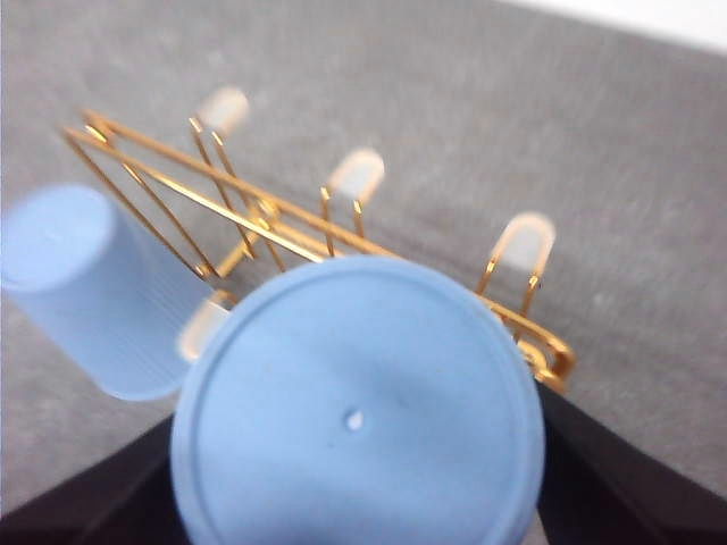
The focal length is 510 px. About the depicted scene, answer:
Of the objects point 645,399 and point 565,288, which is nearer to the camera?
point 645,399

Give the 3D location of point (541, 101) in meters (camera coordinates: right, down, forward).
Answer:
(0.137, -0.139, 0.422)

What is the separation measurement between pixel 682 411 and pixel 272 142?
35.0 cm

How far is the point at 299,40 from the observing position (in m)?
0.49

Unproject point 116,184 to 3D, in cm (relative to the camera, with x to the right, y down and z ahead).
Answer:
(-21.1, -7.1, 42.4)

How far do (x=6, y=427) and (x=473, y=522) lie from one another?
1.205 feet

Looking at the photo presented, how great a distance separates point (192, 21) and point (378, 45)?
198 mm

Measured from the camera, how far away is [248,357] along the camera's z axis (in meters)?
0.09

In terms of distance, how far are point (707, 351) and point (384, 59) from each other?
344 mm

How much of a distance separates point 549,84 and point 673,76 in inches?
3.89

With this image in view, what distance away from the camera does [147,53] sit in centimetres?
50.3

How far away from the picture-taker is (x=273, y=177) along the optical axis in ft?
1.35

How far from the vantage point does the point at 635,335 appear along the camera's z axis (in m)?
0.32

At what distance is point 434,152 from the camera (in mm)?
409

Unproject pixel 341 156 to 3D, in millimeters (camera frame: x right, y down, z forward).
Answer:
(-26, -93, 416)

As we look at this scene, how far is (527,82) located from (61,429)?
43.2cm

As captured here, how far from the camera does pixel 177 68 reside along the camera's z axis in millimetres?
488

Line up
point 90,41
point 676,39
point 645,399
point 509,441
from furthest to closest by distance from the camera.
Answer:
1. point 90,41
2. point 676,39
3. point 645,399
4. point 509,441

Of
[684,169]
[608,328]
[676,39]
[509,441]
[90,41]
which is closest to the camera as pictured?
[509,441]

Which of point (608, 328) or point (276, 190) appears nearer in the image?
point (608, 328)

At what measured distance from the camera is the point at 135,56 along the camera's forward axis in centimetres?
50.3

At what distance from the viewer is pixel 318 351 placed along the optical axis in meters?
0.09

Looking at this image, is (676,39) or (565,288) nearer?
(565,288)
